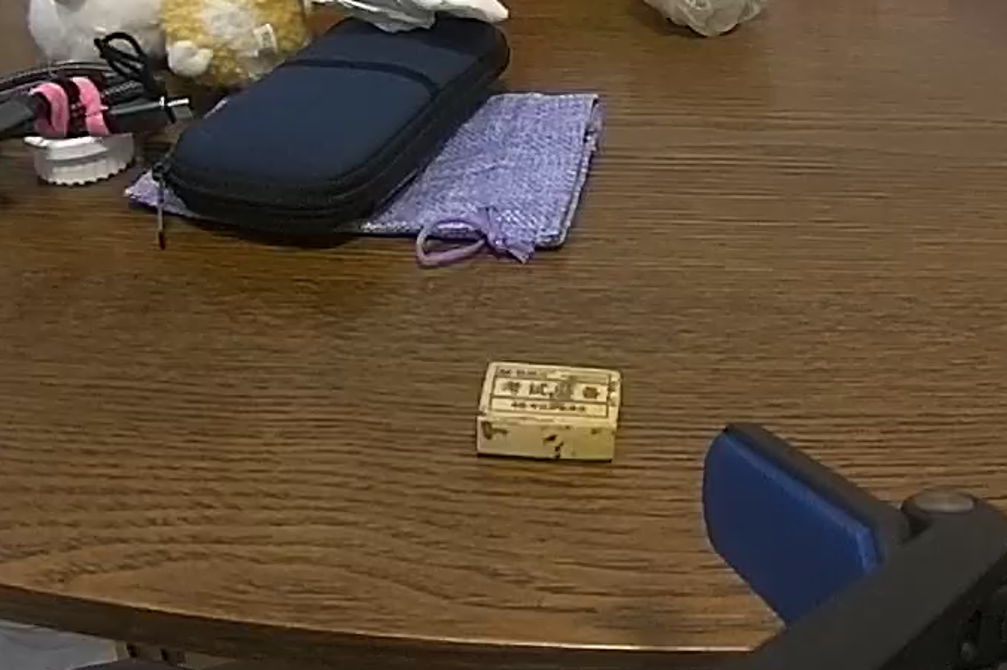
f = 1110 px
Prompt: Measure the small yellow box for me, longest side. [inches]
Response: approx. 1.2 inches

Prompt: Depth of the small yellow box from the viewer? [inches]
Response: approx. 9.2 inches

